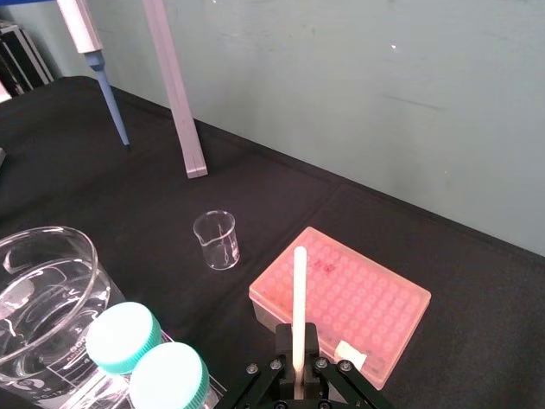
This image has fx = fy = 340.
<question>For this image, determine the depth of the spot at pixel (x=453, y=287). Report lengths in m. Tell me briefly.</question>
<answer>The spot at pixel (x=453, y=287) sits about 0.316 metres away.</answer>
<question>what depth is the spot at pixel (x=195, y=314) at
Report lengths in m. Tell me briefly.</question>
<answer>Its depth is about 0.312 metres.</answer>
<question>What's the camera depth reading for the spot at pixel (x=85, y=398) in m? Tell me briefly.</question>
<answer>Its depth is about 0.219 metres.</answer>
